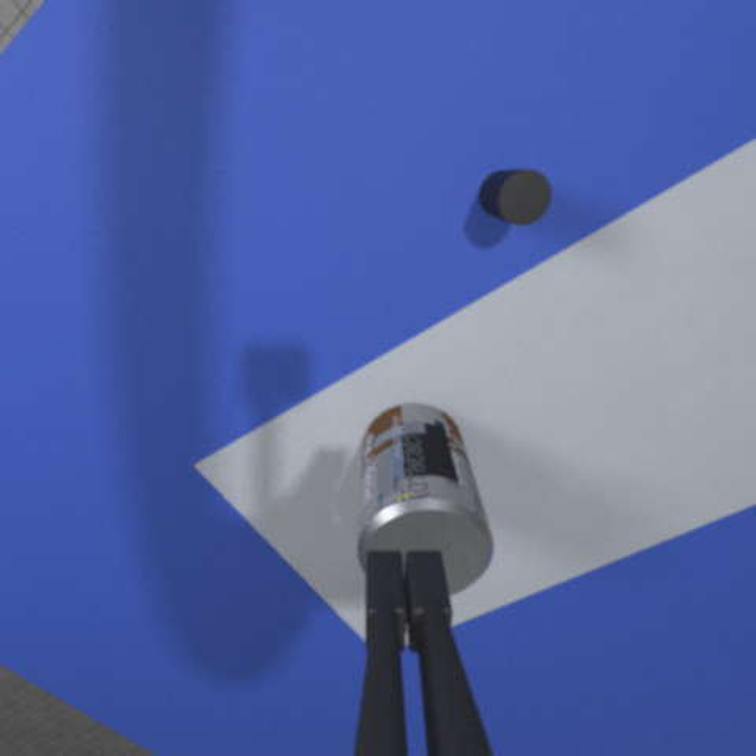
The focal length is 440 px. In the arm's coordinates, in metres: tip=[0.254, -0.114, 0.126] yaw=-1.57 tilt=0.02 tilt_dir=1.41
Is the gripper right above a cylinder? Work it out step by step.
Cylinder: pixel (515, 196)
Going straight down, the gripper lands at: (388, 333)
Offset right in the image ≈ 0.059 m
Offset up in the image ≈ 0.089 m
Image right, in the arm's axes = (cos(yaw), sin(yaw)) = (cos(-1.57), sin(-1.57)) = (0.001, -1.000)
Image up, in the arm's axes = (-sin(yaw), cos(yaw)) = (1.000, 0.001)
Move = offset right * image right + offset up * image up = 0.059 * (0.001, -1.000) + 0.089 * (1.000, 0.001) = (0.089, -0.059) m
New position = tip + move = (0.254, -0.114) + (0.089, -0.059) = (0.343, -0.173) m
Length of the move = sqrt(0.089^2 + (-0.059)^2) = 0.107 m
Lined up (within 0.02 m)? 0.107 >= 0.02, so no
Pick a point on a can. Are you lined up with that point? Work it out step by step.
Can: pixel (422, 493)
Going straight down, the gripper lands at: (388, 333)
Offset right in the image ≈ 0.017 m
Offset up in the image ≈ -0.051 m
Image right, in the arm's axes = (cos(yaw), sin(yaw)) = (cos(-1.57), sin(-1.57)) = (0.001, -1.000)
Image up, in the arm's axes = (-sin(yaw), cos(yaw)) = (1.000, 0.001)
Move = offset right * image right + offset up * image up = 0.017 * (0.001, -1.000) + (-0.051) * (1.000, 0.001) = (-0.051, -0.017) m
New position = tip + move = (0.254, -0.114) + (-0.051, -0.017) = (0.203, -0.131) m
Length of the move = sqrt((-0.051)^2 + (-0.017)^2) = 0.054 m
Lined up (within 0.02 m)? 0.054 >= 0.02, so no
